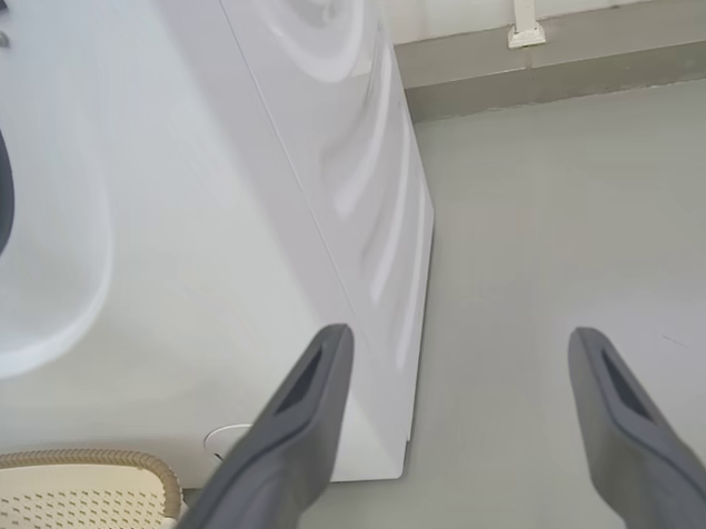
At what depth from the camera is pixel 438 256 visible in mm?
783

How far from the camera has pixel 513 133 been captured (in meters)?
0.998

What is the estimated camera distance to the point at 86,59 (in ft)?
0.912

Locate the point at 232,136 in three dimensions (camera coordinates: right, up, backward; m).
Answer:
(-0.061, 0.066, -0.302)

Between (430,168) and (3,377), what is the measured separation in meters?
0.705

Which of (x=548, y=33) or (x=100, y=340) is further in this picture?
(x=548, y=33)

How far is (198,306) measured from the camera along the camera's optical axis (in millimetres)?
379

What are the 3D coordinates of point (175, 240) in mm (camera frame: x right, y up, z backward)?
(-103, 14, -344)

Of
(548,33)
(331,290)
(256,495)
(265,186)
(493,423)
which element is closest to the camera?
(256,495)

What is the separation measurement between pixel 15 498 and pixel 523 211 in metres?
0.695

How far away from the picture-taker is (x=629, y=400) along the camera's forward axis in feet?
0.278

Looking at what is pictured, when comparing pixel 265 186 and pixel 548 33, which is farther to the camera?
pixel 548 33

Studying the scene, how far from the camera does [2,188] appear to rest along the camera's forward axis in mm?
370

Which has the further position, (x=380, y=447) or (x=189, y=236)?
(x=380, y=447)

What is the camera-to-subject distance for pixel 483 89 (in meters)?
1.062

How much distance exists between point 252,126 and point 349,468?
32.4cm

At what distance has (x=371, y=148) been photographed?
55.1 centimetres

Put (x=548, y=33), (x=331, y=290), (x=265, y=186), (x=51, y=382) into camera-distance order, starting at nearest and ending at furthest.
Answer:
(x=265, y=186) → (x=331, y=290) → (x=51, y=382) → (x=548, y=33)

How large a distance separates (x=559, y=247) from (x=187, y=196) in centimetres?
54.9

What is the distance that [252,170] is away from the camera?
0.315 m

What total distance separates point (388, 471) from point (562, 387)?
0.207 metres

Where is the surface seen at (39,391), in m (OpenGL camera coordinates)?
(-0.250, -0.103, -0.478)

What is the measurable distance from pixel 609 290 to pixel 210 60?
53.1 centimetres
